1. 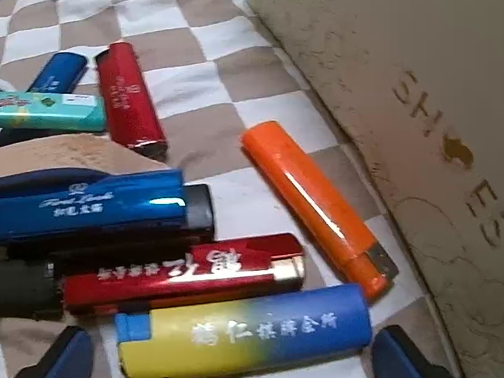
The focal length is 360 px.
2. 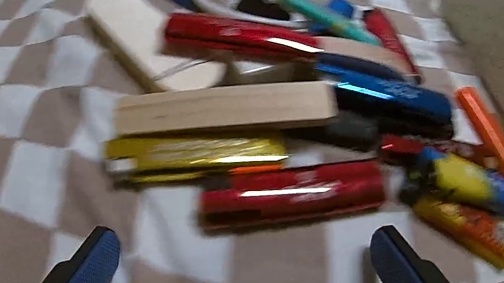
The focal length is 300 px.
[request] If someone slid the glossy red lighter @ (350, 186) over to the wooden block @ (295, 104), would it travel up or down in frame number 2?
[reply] up
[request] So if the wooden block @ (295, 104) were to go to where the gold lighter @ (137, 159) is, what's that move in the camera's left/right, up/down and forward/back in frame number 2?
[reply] left: 2.6 inches; down: 0.9 inches; back: 0.2 inches
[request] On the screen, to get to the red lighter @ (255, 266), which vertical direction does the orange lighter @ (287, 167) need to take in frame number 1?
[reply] down
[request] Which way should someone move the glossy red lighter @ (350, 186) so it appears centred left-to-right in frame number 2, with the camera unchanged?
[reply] left
